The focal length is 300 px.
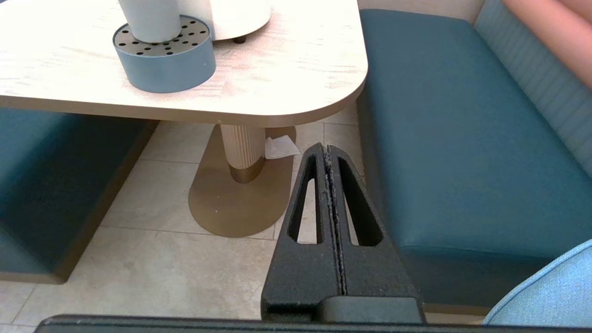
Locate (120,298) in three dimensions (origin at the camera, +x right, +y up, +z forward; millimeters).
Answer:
(-539, -402, 895)

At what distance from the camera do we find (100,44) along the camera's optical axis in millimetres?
443

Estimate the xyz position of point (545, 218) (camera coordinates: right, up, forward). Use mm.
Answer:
(534, -110, 619)

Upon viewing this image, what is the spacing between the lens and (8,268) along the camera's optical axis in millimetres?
831

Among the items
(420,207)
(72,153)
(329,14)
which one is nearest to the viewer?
(329,14)

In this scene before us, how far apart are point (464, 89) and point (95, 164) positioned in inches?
47.30

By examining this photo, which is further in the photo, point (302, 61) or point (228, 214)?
point (228, 214)

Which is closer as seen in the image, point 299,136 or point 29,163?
point 29,163

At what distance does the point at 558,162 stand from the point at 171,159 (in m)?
1.302

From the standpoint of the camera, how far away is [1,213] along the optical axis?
0.653 m

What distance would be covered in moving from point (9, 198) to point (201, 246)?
51.9cm

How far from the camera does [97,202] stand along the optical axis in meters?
0.996

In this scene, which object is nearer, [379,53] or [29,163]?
[29,163]

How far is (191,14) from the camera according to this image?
0.416 meters

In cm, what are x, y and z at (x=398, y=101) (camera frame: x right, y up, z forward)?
(30.1, 19.1, 86.4)

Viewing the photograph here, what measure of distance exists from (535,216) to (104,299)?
117.0 centimetres

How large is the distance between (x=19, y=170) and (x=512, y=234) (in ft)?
3.648

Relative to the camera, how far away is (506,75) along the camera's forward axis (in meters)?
0.991

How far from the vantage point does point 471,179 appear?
0.666 metres

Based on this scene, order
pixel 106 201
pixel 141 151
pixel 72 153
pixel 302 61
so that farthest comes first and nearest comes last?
pixel 141 151 > pixel 106 201 > pixel 72 153 > pixel 302 61

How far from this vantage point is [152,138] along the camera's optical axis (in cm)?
133.8

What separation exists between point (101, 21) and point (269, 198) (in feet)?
2.579

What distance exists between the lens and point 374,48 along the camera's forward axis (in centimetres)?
107.3
